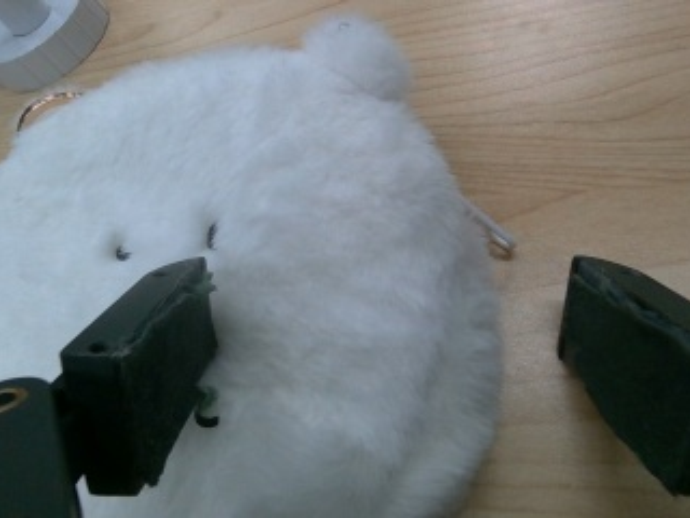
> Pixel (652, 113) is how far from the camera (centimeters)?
12.1 centimeters
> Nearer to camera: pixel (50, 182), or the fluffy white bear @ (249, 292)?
the fluffy white bear @ (249, 292)
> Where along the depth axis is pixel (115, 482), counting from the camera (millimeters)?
66 millimeters
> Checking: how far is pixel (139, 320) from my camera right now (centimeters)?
6.8 centimeters
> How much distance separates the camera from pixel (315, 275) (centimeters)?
9.4 centimeters
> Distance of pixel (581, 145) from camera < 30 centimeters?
yep
